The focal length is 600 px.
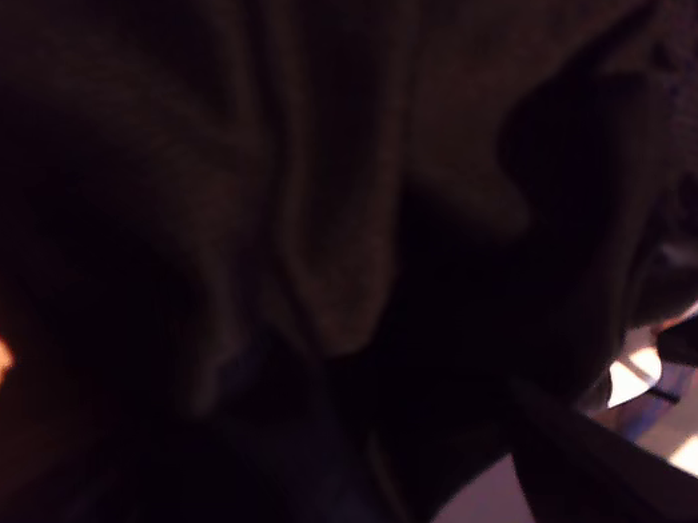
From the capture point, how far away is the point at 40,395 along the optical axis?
4.71 inches

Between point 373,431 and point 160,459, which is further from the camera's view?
point 373,431

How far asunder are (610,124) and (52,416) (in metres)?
0.170

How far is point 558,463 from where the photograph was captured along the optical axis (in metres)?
0.104

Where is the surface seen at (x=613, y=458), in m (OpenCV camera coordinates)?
(0.041, 0.030, 0.094)

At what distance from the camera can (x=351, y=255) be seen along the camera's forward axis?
0.454 ft

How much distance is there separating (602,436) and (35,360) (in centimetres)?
10.6

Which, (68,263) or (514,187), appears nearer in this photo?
(68,263)

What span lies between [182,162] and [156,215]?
1.1 cm

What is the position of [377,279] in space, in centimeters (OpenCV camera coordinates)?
(0.7, 0.4, 14.3)

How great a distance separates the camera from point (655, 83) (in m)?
0.195

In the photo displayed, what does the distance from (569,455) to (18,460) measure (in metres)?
0.104

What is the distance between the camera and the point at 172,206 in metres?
0.112

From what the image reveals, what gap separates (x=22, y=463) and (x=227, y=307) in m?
0.052

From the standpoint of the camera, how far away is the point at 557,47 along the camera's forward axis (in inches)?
6.81

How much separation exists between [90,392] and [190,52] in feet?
0.237

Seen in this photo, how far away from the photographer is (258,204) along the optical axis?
12.5 centimetres

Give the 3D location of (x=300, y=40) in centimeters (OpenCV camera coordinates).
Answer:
(-1.0, -4.6, 12.5)

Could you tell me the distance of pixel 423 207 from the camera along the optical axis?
6.13 inches

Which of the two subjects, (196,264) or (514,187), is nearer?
(196,264)

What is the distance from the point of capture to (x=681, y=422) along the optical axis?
0.331 m
